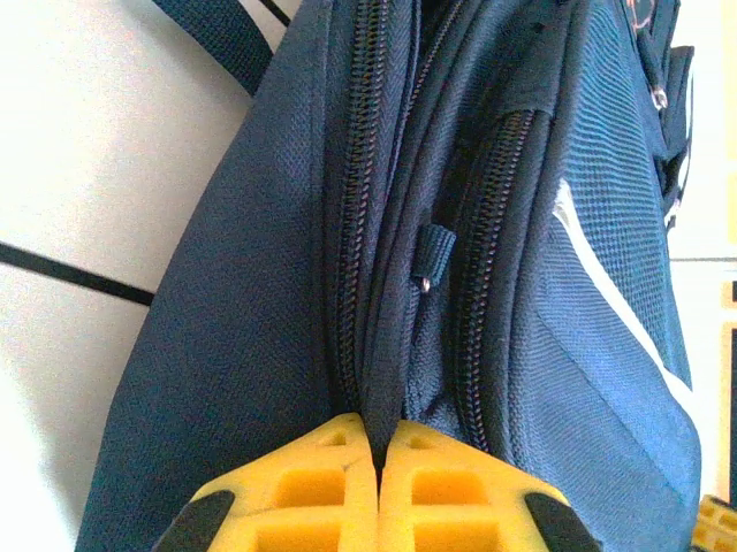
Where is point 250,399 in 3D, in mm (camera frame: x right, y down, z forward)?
(-25, 26, 96)

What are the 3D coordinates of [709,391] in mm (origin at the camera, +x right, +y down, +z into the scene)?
(518, 170, 680)

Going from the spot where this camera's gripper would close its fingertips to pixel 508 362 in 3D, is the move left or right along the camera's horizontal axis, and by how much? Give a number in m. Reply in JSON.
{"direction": "right", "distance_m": 0.027}

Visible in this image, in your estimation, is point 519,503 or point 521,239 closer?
point 519,503

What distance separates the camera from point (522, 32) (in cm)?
10.4

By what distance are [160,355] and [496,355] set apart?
0.230ft

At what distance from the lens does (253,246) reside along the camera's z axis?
0.311ft

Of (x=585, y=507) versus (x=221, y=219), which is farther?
(x=585, y=507)

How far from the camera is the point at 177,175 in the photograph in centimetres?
12.3

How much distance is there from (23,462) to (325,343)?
7.0cm

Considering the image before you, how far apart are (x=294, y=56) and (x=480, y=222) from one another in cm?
5.1

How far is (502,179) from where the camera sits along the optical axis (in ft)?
0.303

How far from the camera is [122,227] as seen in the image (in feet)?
0.367

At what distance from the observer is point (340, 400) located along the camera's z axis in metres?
0.094

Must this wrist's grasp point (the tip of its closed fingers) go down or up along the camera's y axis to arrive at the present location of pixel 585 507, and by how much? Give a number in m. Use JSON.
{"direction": "down", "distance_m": 0.038}

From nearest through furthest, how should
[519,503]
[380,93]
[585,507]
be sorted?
[519,503]
[380,93]
[585,507]

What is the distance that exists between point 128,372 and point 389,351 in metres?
0.057

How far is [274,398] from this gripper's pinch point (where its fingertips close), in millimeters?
23

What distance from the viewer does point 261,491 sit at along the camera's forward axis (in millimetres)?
65

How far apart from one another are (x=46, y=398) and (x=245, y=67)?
9.9 cm

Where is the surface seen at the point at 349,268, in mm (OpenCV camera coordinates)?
(-3, -2, 88)

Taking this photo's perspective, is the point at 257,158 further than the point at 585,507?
No

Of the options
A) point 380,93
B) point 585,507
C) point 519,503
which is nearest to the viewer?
point 519,503

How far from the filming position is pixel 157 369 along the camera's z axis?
9.7 cm

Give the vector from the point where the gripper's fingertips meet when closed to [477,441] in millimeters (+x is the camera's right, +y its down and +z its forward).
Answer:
(22, 0, 1)

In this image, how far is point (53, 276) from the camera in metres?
0.101

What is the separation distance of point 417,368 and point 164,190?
81mm
